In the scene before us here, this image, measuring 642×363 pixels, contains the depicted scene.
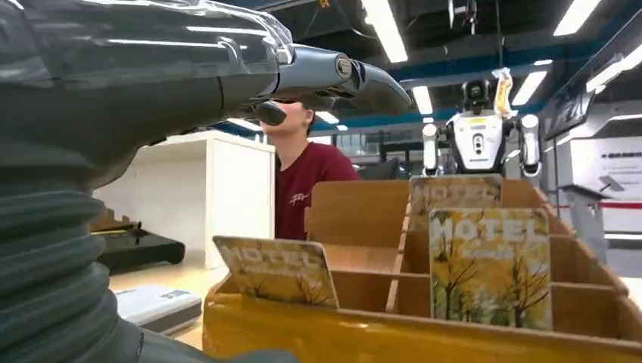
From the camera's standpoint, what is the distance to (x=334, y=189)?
11.73 inches
